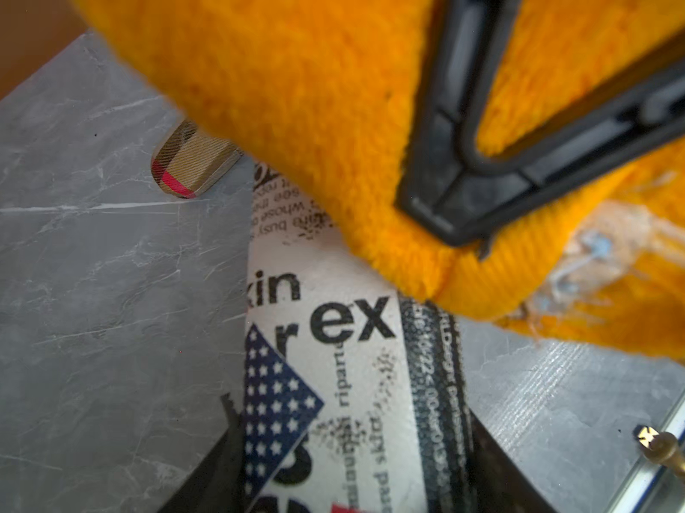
- depth of the orange cloth seen at x=312, y=88 (metres): 0.047
- camera range gap the eyeglass case seen at x=334, y=355 over the point at x=429, y=121 (metres): 0.023
- straight-line distance the eyeglass case seen at x=334, y=355 to the point at x=429, y=121 (metres): 0.053
- farther from lens, the point at x=295, y=69 or the point at x=125, y=291: point at x=125, y=291
- farther of the point at x=331, y=38 and the point at x=184, y=235: point at x=184, y=235
- the point at x=138, y=128 range from camera (metres): 0.333
- camera range to the point at x=132, y=358 (metres): 0.262
